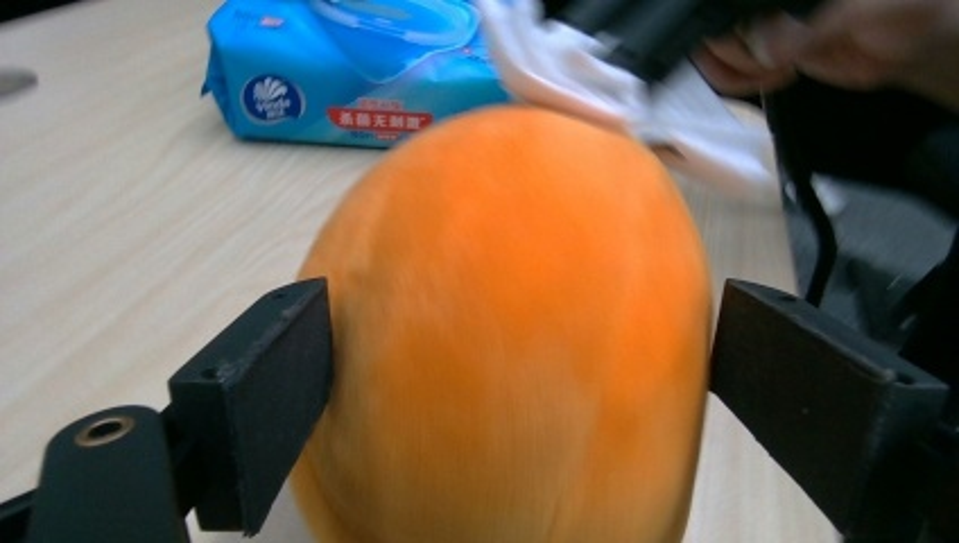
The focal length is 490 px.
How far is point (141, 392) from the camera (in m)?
0.184
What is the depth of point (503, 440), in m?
0.080
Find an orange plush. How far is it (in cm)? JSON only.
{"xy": [507, 254], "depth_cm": 8.5}
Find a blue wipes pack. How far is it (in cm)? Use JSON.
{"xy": [338, 73], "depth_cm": 27.3}
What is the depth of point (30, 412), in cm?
17.5
